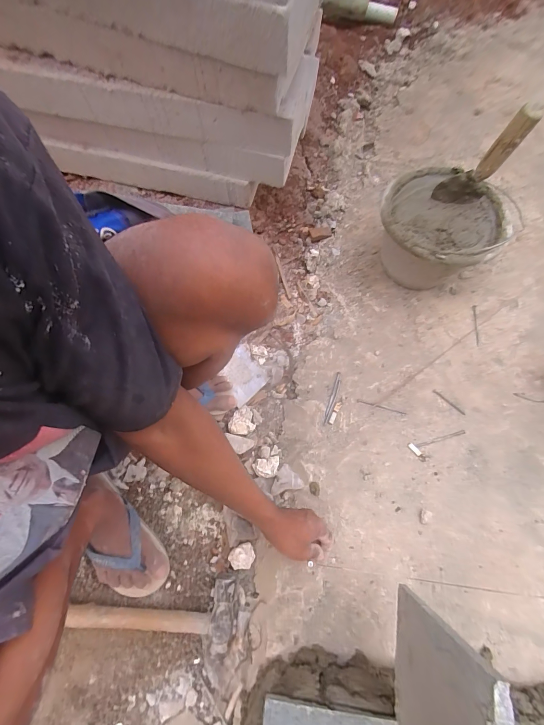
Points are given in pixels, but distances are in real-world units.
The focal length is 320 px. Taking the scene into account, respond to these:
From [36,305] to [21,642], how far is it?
300 mm

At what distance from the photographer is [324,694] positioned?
1.485ft

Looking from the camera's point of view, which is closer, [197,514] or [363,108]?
[197,514]

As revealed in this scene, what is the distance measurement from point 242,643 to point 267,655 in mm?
51

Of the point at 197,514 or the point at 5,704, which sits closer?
the point at 5,704

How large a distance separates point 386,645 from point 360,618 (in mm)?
50

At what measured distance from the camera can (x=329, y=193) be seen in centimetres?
85.7

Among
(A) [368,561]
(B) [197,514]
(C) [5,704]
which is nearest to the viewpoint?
(C) [5,704]

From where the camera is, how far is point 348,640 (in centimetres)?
51.7

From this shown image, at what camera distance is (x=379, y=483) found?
1.984ft

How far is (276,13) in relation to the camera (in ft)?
1.274

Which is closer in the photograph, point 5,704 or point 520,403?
point 5,704

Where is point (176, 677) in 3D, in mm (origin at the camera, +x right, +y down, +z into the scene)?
(-157, 519, 540)

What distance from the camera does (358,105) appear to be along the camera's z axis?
0.967 meters

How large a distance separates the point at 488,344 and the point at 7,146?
81.7cm

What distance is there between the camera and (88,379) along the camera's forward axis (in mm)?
223

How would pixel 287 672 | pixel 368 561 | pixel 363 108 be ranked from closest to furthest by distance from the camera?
pixel 287 672, pixel 368 561, pixel 363 108

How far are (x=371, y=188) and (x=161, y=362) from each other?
2.741 ft

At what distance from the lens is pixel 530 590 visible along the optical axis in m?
0.534

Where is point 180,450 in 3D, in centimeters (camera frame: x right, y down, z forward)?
(-10.1, 9.7, 35.7)

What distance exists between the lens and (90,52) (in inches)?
20.60

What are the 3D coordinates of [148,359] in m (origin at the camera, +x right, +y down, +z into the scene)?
(-0.100, -0.003, 0.263)

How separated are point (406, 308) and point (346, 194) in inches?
14.45
